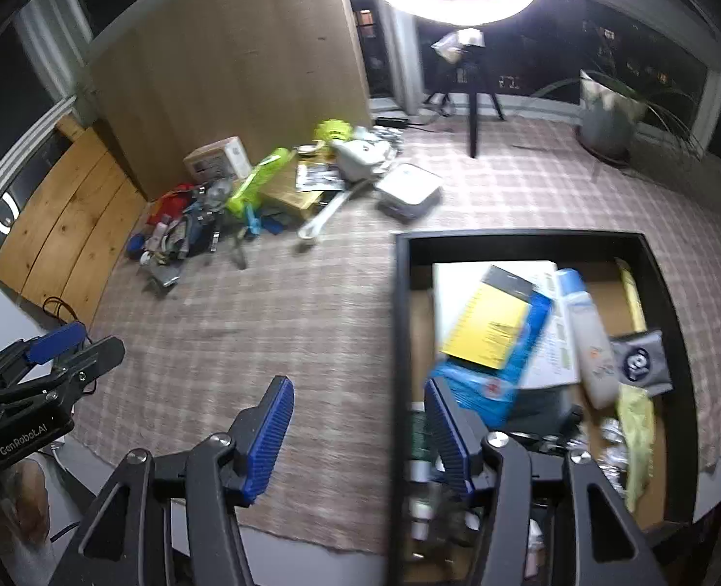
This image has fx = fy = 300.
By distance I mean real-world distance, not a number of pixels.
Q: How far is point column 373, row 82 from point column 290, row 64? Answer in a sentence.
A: The real-world distance between point column 373, row 82 and point column 290, row 64 is approximately 0.211 meters.
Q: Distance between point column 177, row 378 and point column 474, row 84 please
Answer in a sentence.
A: The segment joining point column 177, row 378 and point column 474, row 84 has a length of 0.620 meters.
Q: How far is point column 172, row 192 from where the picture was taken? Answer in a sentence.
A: Seen from the camera, point column 172, row 192 lies at a depth of 0.494 meters.
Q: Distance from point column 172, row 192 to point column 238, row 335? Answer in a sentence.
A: Taking depth into account, point column 238, row 335 and point column 172, row 192 are 0.369 meters apart.
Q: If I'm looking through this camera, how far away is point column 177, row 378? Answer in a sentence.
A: Measured from the camera, point column 177, row 378 is 0.334 meters away.
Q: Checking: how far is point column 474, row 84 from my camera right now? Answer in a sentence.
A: Measured from the camera, point column 474, row 84 is 0.375 meters away.
